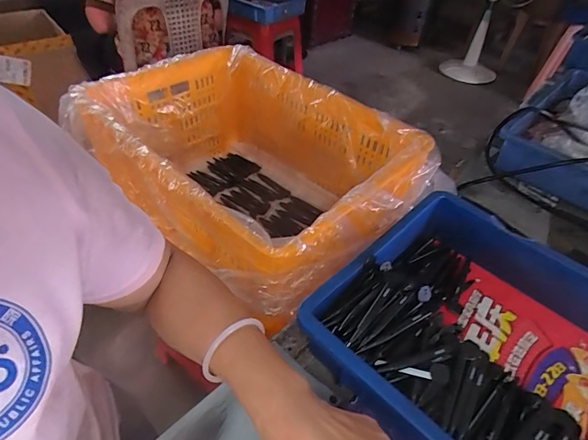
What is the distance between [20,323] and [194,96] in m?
0.655

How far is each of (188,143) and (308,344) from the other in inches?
21.70

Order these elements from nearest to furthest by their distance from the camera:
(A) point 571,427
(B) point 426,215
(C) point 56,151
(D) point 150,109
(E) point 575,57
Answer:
(C) point 56,151 → (A) point 571,427 → (B) point 426,215 → (D) point 150,109 → (E) point 575,57

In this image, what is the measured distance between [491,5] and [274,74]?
212.6cm

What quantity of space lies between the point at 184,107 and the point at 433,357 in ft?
2.025

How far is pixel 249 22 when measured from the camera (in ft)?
5.211

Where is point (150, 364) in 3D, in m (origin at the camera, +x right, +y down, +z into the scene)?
(-0.409, 0.411, 1.093)

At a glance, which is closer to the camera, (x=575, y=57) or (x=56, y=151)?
(x=56, y=151)

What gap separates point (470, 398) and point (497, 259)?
21.0 centimetres

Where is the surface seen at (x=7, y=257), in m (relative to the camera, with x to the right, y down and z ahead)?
(-0.152, 0.020, 0.203)

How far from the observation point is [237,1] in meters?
1.525

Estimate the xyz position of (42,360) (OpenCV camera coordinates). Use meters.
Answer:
(-0.143, 0.080, 0.218)

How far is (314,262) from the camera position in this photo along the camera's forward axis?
1.465 ft

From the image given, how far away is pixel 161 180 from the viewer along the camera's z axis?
0.489m

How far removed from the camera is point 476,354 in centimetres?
37.4

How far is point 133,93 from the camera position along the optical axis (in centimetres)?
66.5

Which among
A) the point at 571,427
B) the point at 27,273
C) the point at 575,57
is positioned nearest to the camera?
the point at 27,273

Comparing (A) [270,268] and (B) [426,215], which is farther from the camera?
(B) [426,215]

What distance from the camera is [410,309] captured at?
1.296 feet

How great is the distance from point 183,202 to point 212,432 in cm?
25.9

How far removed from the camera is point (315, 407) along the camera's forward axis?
11.31 inches

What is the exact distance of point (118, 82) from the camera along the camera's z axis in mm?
648

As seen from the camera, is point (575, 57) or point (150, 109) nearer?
point (150, 109)
